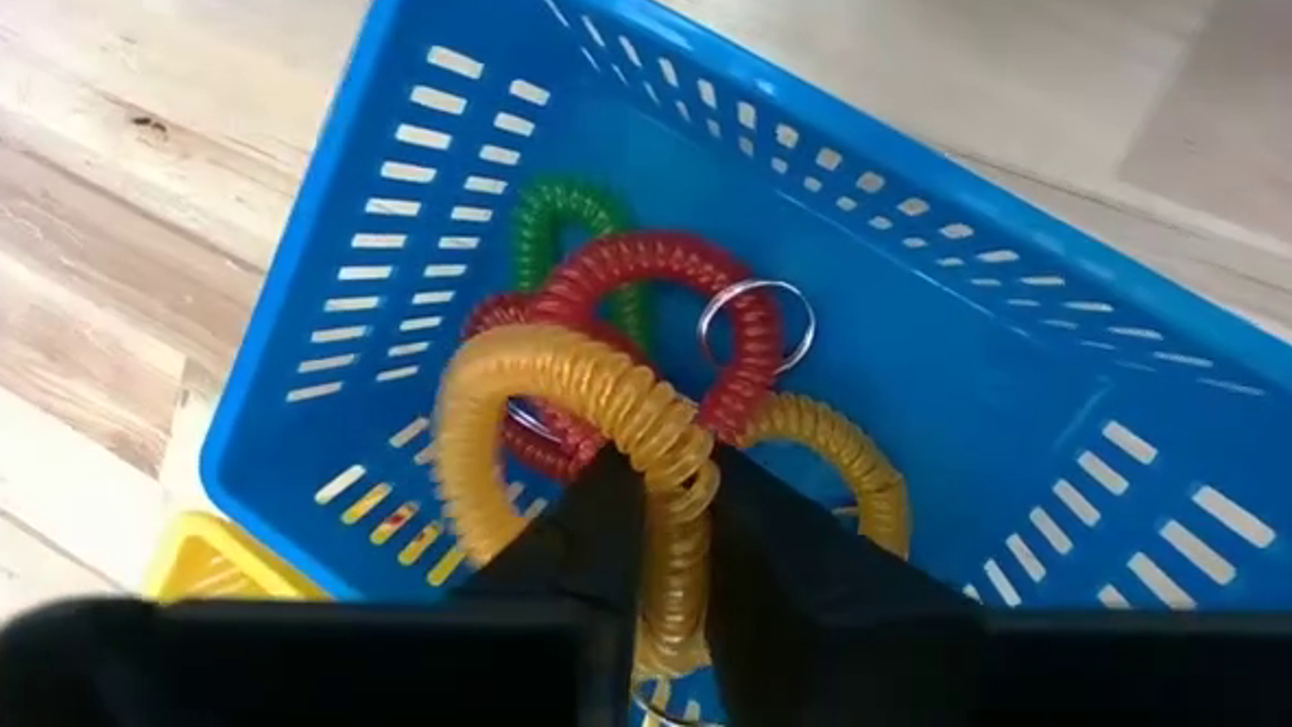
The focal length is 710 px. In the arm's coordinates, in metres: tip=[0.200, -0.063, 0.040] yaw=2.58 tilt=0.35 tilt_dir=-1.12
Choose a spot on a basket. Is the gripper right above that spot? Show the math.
Basket: pixel (424, 140)
Spot straight below the gripper: (699, 401)
Offset right in the picture ≈ -0.046 m
Offset up in the picture ≈ 0.049 m
Picture right, in the arm's axes = (cos(yaw), sin(yaw)) = (cos(2.58), sin(2.58)) = (-0.846, 0.533)
Picture up, in the arm's axes = (-sin(yaw), cos(yaw)) = (-0.533, -0.846)
Move = offset right × picture right + offset up × picture up = -0.046 × (-0.846, 0.533) + 0.049 × (-0.533, -0.846) = (0.013, -0.066) m
Target = tip + move = (0.200, -0.063) + (0.013, -0.066) = (0.213, -0.129) m
Distance to move = √(0.013² + (-0.066)²) = 0.067 m
Lined up (within 0.02 m)? 0.067 ≥ 0.02, so no
